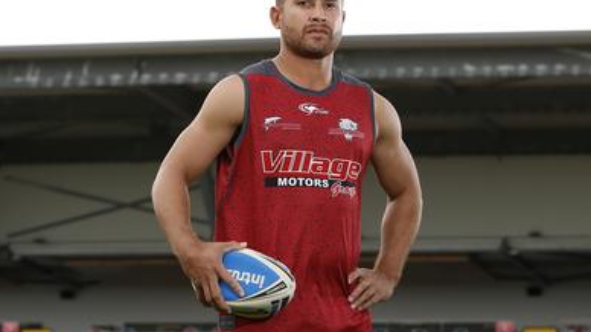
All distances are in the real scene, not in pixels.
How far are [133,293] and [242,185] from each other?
66208 millimetres

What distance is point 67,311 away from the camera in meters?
78.7

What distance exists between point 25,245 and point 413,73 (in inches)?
707

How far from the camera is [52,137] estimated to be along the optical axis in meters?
74.2

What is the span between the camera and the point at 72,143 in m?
74.3

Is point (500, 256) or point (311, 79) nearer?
point (311, 79)

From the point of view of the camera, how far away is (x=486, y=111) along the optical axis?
217 feet

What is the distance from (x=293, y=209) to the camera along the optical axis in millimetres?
12145

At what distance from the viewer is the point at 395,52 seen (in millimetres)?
58432

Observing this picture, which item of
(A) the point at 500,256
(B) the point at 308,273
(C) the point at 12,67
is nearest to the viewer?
(B) the point at 308,273

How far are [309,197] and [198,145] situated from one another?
1.36 feet

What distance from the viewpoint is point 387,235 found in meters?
13.1

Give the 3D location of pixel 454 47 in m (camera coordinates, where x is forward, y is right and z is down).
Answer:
(58.33, 2.58, -1.91)

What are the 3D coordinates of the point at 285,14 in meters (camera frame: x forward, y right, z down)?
(12.30, -0.03, -0.52)

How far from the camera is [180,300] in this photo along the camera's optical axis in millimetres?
77113

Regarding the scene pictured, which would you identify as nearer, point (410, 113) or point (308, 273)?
point (308, 273)

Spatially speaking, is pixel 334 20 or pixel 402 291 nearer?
pixel 334 20

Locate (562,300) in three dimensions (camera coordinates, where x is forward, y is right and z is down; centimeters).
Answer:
(7503, 557, 281)

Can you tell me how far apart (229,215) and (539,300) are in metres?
63.3

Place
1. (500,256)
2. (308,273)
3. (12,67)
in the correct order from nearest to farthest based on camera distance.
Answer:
(308,273) < (12,67) < (500,256)

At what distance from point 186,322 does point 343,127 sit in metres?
64.0

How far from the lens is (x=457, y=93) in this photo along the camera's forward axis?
64.7m

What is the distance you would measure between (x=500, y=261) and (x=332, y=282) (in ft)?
199
